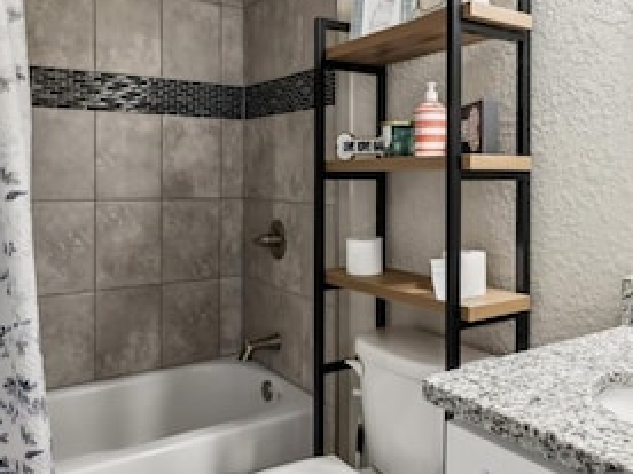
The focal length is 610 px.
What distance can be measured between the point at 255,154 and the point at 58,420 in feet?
3.93

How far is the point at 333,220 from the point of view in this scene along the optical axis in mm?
2072

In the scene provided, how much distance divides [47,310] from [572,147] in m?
1.93

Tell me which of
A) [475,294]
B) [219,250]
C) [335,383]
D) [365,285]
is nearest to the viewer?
[475,294]

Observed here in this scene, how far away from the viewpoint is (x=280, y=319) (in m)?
2.38

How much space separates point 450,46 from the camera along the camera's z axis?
1222 mm

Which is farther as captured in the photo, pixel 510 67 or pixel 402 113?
pixel 402 113

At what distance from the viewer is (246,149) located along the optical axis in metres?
2.64

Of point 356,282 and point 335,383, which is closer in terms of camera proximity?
point 356,282

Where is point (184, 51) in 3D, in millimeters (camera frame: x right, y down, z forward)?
(-514, -756, 2510)

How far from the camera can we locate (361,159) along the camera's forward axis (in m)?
1.58

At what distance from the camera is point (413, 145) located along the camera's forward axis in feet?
4.77

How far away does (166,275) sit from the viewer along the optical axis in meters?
2.56

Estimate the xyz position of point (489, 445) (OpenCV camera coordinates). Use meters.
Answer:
(0.24, 0.29, 0.84)

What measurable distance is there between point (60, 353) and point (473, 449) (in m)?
1.91

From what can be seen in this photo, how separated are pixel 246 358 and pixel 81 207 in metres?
0.83

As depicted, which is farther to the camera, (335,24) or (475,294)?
(335,24)

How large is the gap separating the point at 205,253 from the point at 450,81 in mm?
1636

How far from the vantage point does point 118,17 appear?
7.81ft

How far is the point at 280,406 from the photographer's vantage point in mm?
2215

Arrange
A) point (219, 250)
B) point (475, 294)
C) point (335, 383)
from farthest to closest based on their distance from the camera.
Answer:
point (219, 250) → point (335, 383) → point (475, 294)

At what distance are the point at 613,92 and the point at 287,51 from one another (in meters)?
1.36

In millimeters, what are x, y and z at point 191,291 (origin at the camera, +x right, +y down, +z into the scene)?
(-491, 217, 2619)
